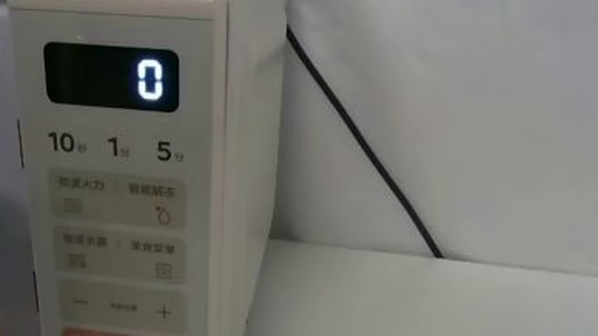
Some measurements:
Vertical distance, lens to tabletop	278 mm.
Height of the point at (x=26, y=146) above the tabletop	189 mm.
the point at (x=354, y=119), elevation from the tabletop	125 mm.
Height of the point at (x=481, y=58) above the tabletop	187 mm.
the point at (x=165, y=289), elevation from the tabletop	129 mm.
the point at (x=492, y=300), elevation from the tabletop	0 mm.
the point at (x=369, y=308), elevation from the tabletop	0 mm.
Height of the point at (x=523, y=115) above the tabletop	143 mm.
